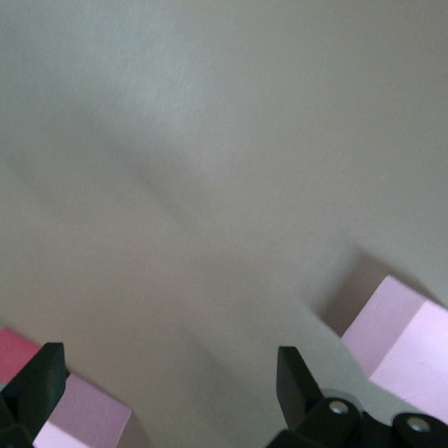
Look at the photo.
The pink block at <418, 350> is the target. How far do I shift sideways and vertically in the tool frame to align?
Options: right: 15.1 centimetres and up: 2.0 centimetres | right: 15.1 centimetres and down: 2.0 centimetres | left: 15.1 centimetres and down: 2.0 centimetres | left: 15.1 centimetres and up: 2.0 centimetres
right: 15.1 centimetres and down: 2.0 centimetres
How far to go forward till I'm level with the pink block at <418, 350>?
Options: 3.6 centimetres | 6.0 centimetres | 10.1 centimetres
6.0 centimetres
